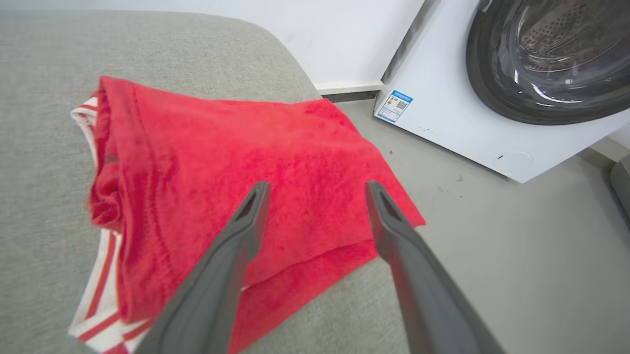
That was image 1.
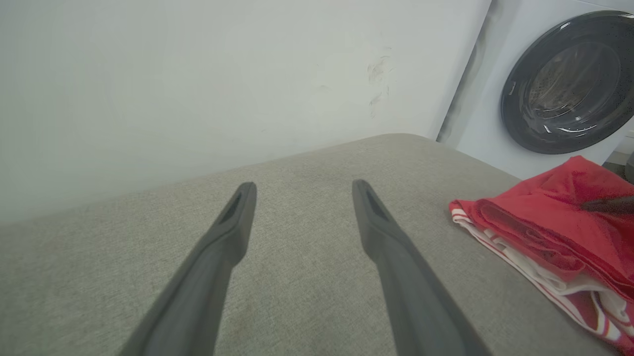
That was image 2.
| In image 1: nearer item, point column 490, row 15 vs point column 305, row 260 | point column 305, row 260 |
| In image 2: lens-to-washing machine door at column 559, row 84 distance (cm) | 86.8 |
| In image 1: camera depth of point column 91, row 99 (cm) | 16.1 |
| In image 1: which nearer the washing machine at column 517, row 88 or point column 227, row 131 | point column 227, row 131 |
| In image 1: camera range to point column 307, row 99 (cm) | 27.9 |
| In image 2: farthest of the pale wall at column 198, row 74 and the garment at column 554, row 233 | pale wall |
